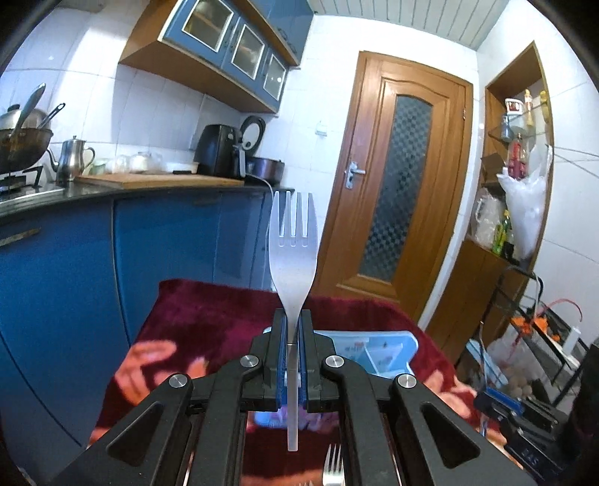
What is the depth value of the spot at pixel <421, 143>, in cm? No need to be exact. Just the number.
121
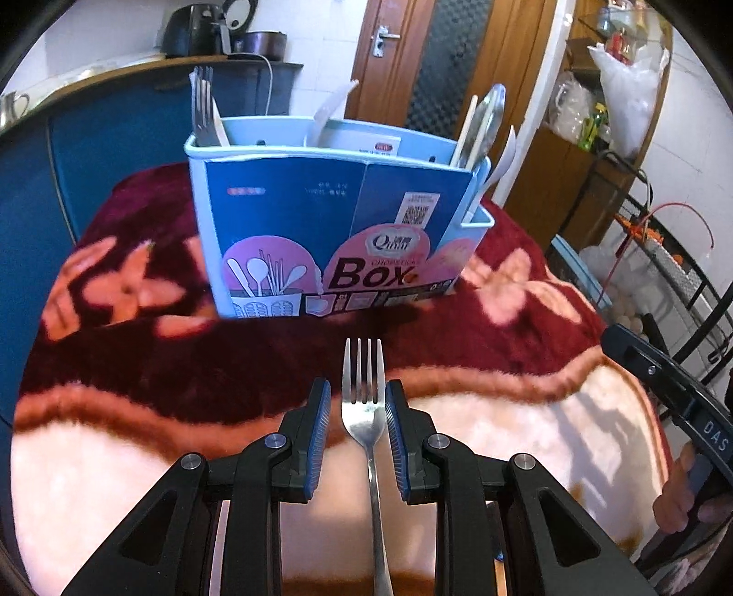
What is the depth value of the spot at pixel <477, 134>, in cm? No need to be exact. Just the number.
16
